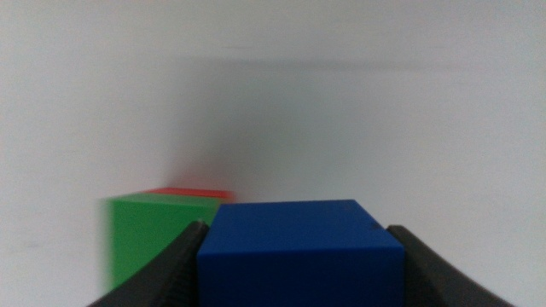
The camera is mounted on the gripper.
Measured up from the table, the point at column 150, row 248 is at ten centimetres.
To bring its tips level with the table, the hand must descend sixteen centimetres.
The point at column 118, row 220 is ten centimetres above the table.
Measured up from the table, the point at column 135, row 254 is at ten centimetres.
